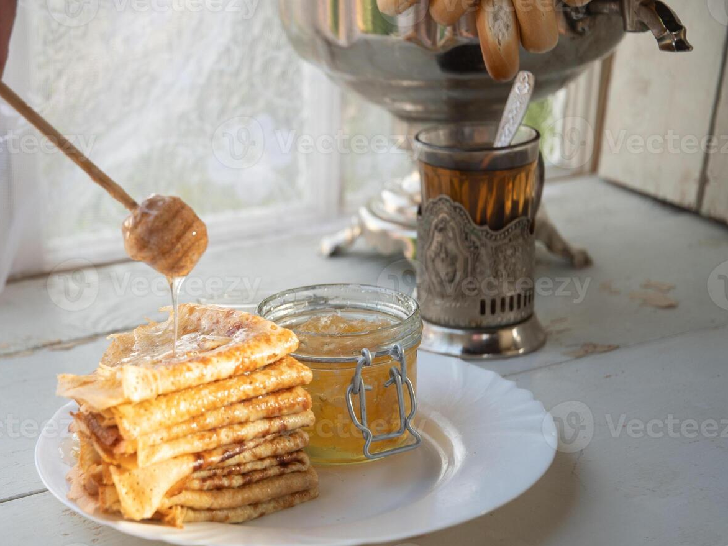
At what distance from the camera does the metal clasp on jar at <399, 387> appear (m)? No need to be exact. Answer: 0.72 metres
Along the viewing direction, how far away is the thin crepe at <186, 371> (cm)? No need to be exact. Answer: 65 centimetres
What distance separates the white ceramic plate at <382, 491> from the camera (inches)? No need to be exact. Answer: 28 inches
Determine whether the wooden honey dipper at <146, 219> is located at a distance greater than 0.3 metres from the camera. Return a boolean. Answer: true
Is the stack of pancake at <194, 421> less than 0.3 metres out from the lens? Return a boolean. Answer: false
